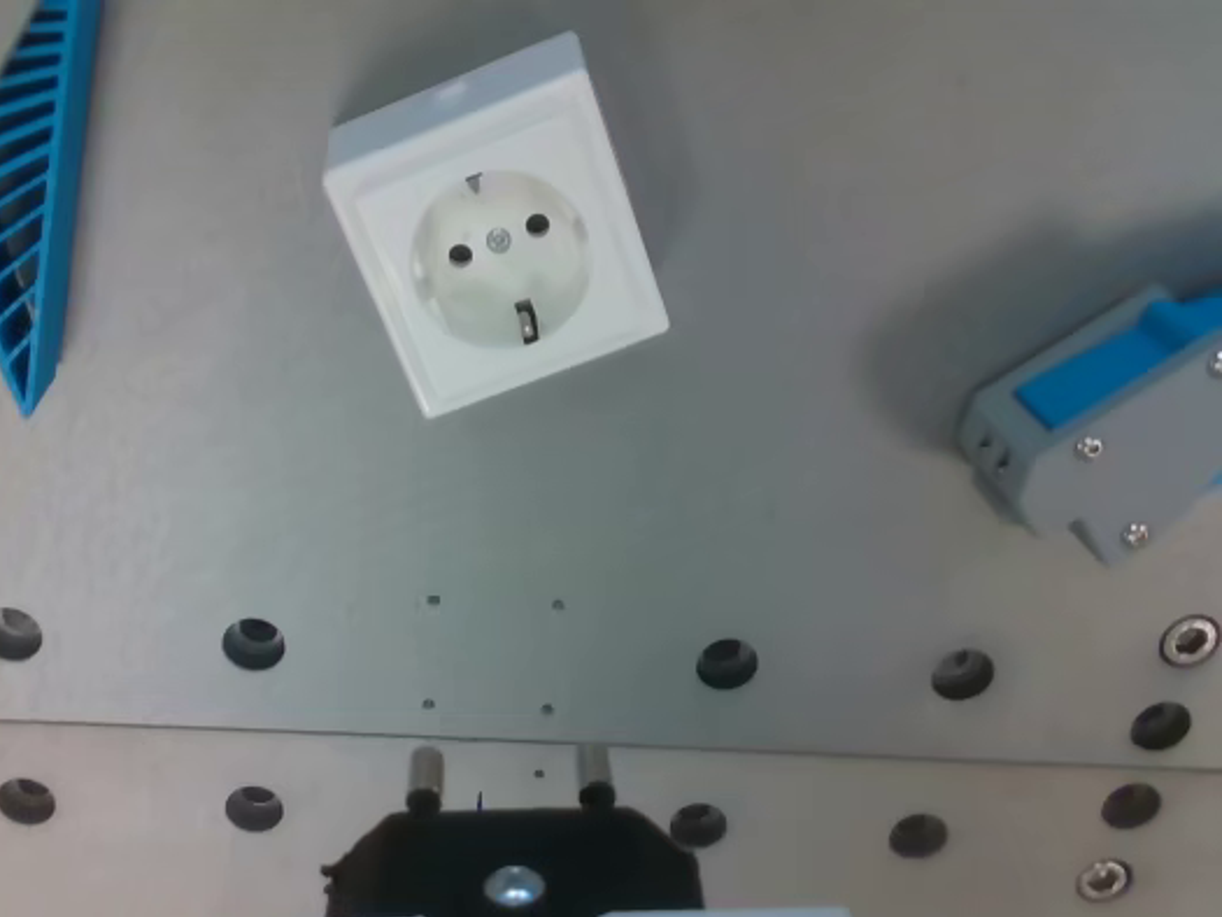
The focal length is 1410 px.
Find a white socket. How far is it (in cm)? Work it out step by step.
Position in the image: (480, 196)
Endpoints: (441, 87), (552, 373)
Span in pixels = √((552 - 441)² + (373 - 87)²) = 307 px
Physical span ≈ 7.0 cm
Depth = focal length × physical span / span in pixels = 1410 × 7.0 / 307 = 32.1 cm
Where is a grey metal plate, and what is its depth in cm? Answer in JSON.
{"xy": [887, 196], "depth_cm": 35.6}
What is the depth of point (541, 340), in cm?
31.9
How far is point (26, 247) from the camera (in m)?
0.338
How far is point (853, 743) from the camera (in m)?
0.435
